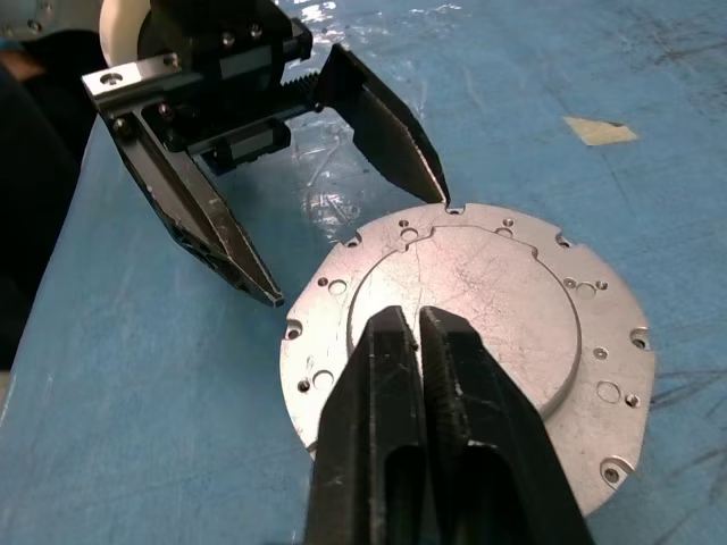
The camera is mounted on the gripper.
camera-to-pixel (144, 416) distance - 15.7 centimetres
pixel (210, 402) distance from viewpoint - 15.7 centimetres
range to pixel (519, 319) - 11.0 centimetres
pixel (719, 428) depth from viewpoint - 13.1 centimetres
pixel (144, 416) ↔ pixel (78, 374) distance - 3.8 centimetres
